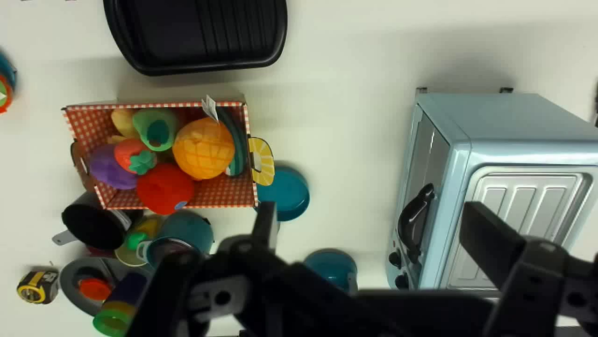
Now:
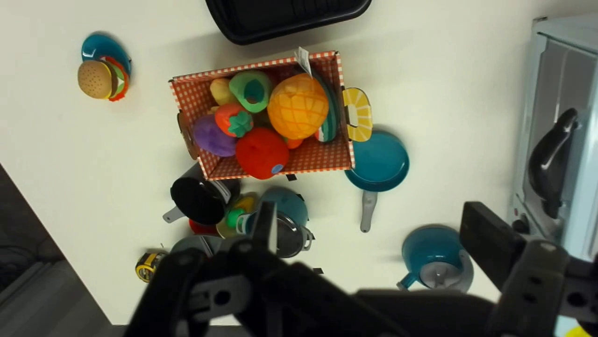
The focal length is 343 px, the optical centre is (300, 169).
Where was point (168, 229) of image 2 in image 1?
[59, 250]
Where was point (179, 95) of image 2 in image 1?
[74, 124]
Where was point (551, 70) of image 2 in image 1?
[423, 140]
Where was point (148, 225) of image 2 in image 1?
[34, 244]
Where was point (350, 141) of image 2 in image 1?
[254, 183]
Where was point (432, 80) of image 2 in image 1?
[333, 127]
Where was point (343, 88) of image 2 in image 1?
[249, 136]
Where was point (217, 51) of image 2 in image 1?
[122, 75]
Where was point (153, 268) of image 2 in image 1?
[40, 288]
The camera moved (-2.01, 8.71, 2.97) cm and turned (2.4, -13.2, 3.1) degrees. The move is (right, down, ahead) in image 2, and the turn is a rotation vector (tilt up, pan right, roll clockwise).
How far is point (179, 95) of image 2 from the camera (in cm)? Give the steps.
In image 1: (74, 124)
Lens distortion: small
With the camera's turn undone = (74, 124) rotated by (-2.4, 13.2, -3.1) degrees = (173, 152)
Shift in y = 152 - 95 = 57 px
Pixels from centre = 152 - 169 = -17 px
Depth = (focal length × move down - pixels from centre × move ahead) / shift = (343 × 8.71 - (-17) × 2.97) / 57 = (2987.53 - (-50.49)) / 57 = 3038.02 / 57 = 53.3 cm
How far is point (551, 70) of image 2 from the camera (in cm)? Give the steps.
In image 1: (423, 140)
Lens distortion: small
With the camera's turn undone = (423, 140) rotated by (-2.4, 13.2, -3.1) degrees = (520, 142)
Shift in y = 142 - 70 = 72 px
Pixels from centre = 142 - 169 = -27 px
Depth = (focal length × move down - pixels from centre × move ahead) / shift = (343 × 8.71 - (-27) × 2.97) / 72 = (2987.53 - (-80.19)) / 72 = 3067.72 / 72 = 42.6 cm
